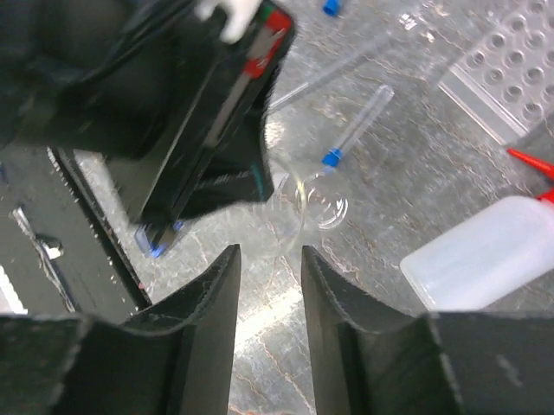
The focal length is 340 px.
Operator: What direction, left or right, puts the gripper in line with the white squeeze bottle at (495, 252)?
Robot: right
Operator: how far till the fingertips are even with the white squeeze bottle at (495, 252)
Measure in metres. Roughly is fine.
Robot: 0.05
